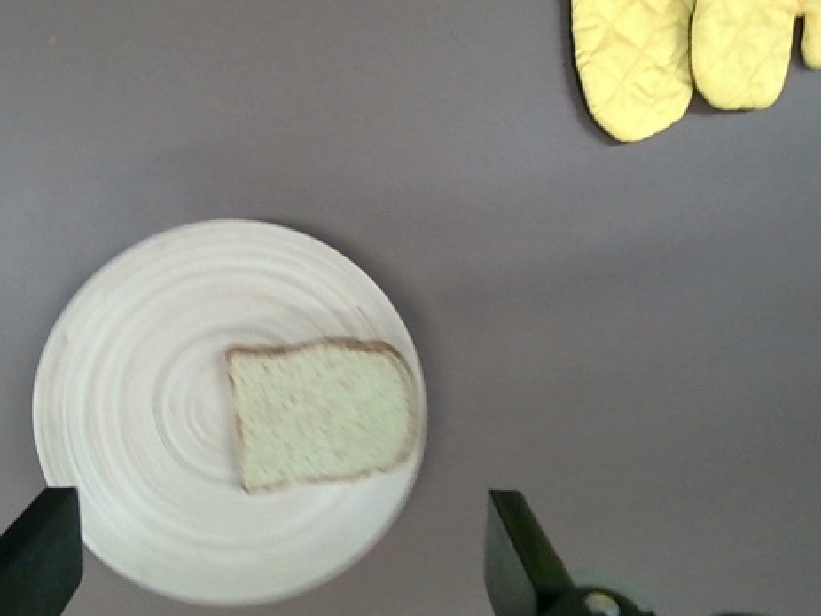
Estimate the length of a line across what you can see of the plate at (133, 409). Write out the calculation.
Real size ≈ 30.9 cm
Edges: (131, 247), (332, 576)
Size in pixels = √((332 - 131)² + (576 - 247)²) = 386 px
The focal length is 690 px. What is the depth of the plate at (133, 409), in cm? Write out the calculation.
Distance from the camera = focal length × real size / size in pixels = 690 × 30.9 / 386 = 55.2 cm
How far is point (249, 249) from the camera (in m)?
0.54
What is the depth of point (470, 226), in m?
0.58
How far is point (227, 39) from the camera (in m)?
0.55
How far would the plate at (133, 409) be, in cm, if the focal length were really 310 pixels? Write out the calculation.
Distance from the camera = focal length × real size / size in pixels = 310 × 30.9 / 386 = 24.8 cm
